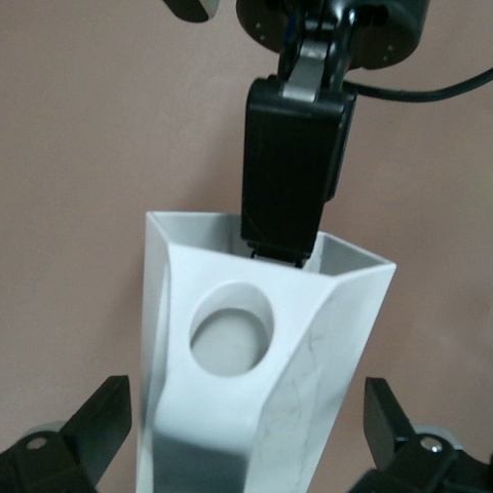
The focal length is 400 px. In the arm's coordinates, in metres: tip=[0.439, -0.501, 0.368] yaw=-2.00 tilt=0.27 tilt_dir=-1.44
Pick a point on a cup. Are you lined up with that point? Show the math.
Cup: at (260, 381)
Spot straight below the gripper: (247, 401)
Gap right in the image ≈ -0.001 m
Gap up in the image ≈ 0.016 m
Image right, in the arm's axes = (cos(yaw), sin(yaw)) = (cos(-2.00), sin(-2.00)) = (-0.416, -0.909)
Image up, in the arm's axes = (-sin(yaw), cos(yaw)) = (0.909, -0.416)
Move = gap right × image right + gap up × image up = -0.001 × (-0.416, -0.909) + 0.016 × (0.909, -0.416) = (0.015, -0.006) m
New position = tip + move = (0.439, -0.501) + (0.015, -0.006) = (0.454, -0.507) m
Distance to move = √(0.015² + (-0.006)²) = 0.016 m
Lined up (within 0.02 m)? 0.016 < 0.02, so yes
